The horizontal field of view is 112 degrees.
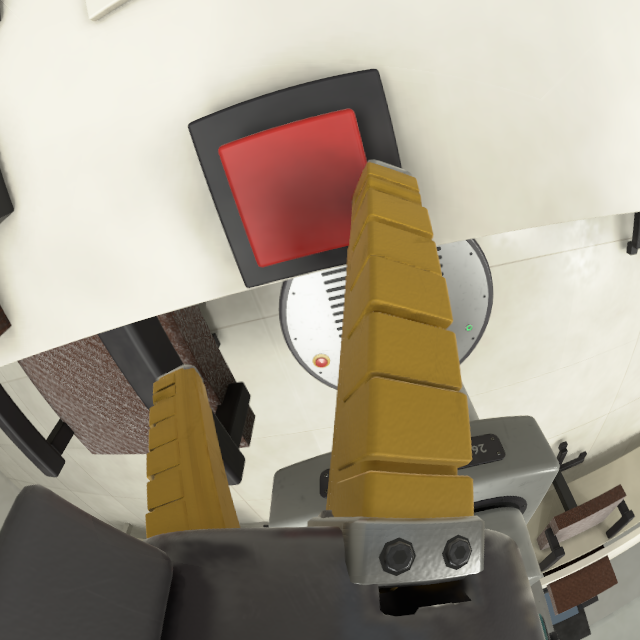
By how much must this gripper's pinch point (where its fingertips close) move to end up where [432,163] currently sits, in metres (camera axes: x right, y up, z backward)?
(0.058, 0.094, -0.011)

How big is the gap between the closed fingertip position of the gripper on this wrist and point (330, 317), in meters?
0.67

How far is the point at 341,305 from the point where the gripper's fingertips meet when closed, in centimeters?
65.2

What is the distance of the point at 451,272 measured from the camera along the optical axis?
0.74 m

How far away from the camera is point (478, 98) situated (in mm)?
131

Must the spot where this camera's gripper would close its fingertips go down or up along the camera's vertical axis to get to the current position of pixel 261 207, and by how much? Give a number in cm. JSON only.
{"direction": "up", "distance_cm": 5.3}

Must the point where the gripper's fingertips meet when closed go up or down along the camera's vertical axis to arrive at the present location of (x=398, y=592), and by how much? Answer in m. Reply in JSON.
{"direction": "down", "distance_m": 0.036}

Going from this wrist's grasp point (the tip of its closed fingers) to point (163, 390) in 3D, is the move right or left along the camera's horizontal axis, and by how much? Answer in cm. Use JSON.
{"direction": "left", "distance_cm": 6.9}

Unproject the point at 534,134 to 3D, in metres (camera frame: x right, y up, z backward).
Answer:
(0.122, 0.106, -0.137)

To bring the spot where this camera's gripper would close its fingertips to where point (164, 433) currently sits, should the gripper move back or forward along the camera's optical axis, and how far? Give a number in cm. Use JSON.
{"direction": "back", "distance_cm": 3.6}

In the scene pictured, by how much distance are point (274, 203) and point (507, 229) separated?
0.14 meters

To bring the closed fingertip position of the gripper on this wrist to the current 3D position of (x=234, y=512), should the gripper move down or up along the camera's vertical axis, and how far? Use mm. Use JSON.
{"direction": "down", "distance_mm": 48}

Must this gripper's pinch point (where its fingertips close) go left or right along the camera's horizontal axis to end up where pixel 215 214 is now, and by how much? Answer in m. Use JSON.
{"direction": "left", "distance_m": 0.058}

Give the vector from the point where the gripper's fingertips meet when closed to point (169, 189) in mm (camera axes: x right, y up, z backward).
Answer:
(-84, 84, -17)

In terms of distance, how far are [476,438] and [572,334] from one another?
1286 millimetres

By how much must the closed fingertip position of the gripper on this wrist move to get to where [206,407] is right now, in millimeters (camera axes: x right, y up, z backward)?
(-47, -24, 15)

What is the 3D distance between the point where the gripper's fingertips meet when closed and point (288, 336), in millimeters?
704

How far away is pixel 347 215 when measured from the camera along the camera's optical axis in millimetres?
114

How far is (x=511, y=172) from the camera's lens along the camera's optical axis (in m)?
0.15

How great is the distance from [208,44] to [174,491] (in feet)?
0.64
